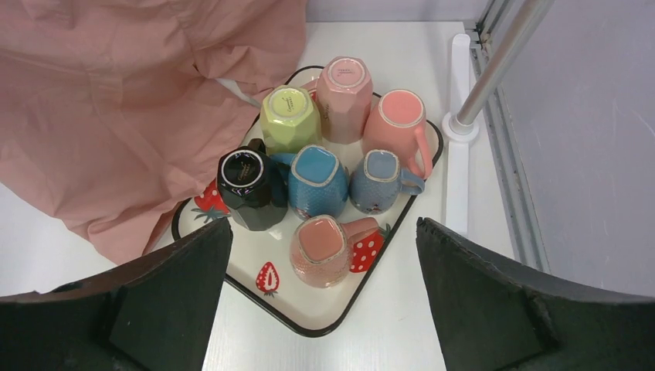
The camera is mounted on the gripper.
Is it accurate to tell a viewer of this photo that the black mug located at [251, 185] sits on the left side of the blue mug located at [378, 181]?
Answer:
yes
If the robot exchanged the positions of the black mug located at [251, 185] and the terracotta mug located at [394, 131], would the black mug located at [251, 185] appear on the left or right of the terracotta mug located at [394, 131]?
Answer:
right
